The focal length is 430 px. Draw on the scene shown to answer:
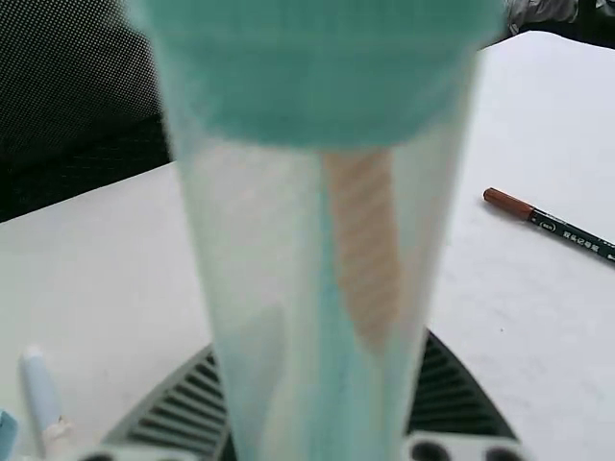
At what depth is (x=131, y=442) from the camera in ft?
0.27

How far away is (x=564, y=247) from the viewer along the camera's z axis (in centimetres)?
30.2

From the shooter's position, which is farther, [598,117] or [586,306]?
[598,117]

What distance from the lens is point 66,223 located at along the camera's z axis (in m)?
0.39

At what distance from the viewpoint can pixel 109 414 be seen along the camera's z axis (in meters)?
0.24

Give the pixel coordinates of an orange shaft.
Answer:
(362, 250)

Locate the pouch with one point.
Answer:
[317, 192]

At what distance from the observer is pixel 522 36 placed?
2.068 feet

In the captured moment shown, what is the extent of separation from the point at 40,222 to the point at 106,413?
233 millimetres

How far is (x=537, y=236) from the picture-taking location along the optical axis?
1.025ft

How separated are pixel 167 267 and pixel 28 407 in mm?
123

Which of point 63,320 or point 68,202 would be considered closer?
point 63,320

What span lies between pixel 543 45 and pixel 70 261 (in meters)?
0.63

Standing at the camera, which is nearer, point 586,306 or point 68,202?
point 586,306

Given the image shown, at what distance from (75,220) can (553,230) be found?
397 millimetres

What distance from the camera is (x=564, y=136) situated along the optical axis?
41.1cm

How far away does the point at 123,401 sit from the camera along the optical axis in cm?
24.8

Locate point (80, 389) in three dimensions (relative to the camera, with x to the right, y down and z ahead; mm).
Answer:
(-135, 93, 257)

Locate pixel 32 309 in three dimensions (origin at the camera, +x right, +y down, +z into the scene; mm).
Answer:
(-200, 56, 314)
